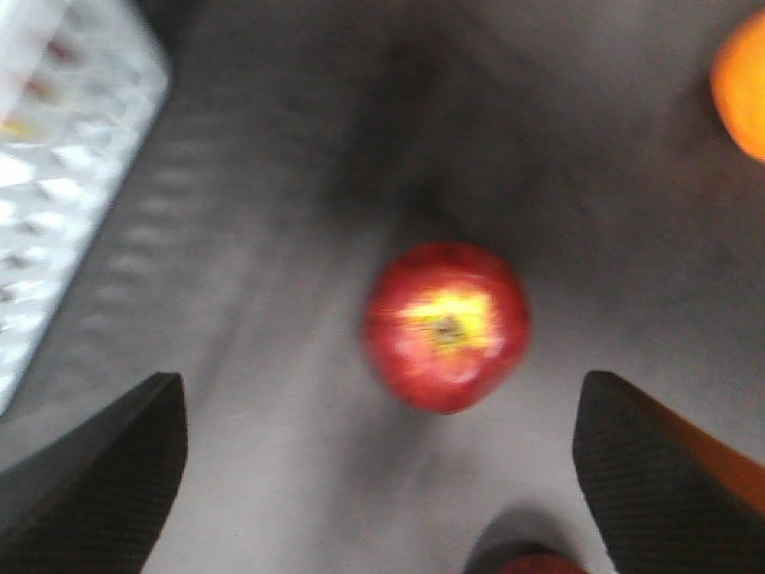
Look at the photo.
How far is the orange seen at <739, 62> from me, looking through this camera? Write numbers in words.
twelve inches
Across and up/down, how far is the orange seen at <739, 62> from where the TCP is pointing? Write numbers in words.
right seven inches, then up two inches
